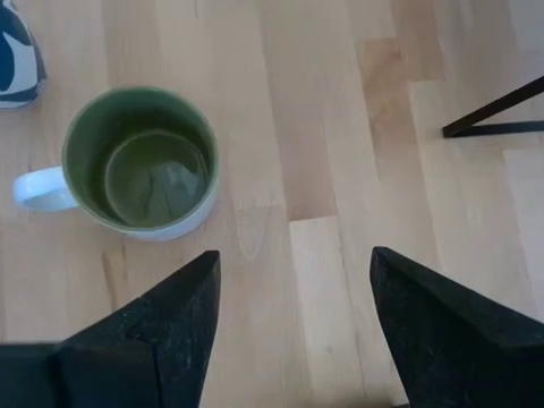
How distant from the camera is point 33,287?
28.5 centimetres

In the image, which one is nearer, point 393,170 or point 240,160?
point 240,160

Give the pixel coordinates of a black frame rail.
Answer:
[535, 95]

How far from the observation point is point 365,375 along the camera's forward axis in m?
0.327

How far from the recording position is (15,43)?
0.244 meters

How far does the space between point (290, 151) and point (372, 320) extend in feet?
0.558

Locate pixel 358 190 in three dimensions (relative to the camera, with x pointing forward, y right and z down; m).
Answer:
(0.349, 0.081, -0.012)

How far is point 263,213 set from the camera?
0.329m

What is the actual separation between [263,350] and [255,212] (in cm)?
11.8

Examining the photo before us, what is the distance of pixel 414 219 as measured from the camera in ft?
1.167

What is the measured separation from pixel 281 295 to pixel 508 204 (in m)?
0.250

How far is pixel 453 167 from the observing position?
37.1cm

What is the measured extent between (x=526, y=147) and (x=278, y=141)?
0.869 ft

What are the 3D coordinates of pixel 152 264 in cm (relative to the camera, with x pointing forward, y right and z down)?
(30.5, -10.0, 5.1)

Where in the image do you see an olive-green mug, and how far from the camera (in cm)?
(141, 164), 30.8 cm

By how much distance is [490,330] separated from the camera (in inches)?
2.43

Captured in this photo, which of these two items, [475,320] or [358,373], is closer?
[475,320]

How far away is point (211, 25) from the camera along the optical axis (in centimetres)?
34.4

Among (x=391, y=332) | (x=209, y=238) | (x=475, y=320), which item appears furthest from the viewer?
(x=209, y=238)
